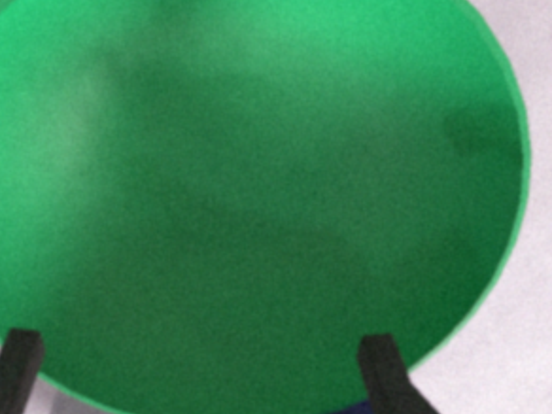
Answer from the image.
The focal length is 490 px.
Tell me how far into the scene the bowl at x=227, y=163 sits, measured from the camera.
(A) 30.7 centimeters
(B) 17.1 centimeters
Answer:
B
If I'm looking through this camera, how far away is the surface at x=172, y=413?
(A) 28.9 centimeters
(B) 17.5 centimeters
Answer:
B
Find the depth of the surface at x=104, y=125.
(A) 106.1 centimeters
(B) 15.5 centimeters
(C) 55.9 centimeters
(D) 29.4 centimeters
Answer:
B
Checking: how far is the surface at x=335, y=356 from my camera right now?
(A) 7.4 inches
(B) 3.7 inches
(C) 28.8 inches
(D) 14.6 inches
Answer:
A
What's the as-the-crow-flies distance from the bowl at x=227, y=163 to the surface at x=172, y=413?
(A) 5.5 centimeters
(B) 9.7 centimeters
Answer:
B
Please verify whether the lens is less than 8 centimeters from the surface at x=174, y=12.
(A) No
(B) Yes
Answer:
A
